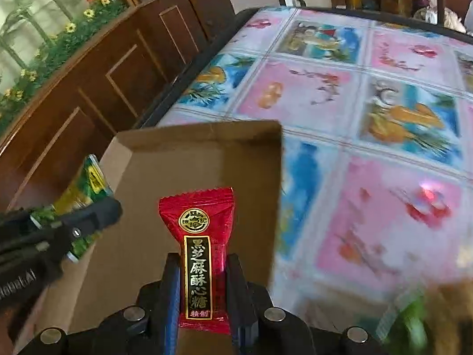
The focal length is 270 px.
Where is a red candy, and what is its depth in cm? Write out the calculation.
Position in the image: (198, 260)
Edges: (196, 190), (196, 330)
Apparent span = 330 - 190 = 140 px
Physical span ≈ 6.2 cm
Depth = focal length * physical span / apparent span = 270 * 6.2 / 140 = 12.0 cm
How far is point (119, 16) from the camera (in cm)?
101.2
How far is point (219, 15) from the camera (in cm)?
133.5
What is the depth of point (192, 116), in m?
0.353
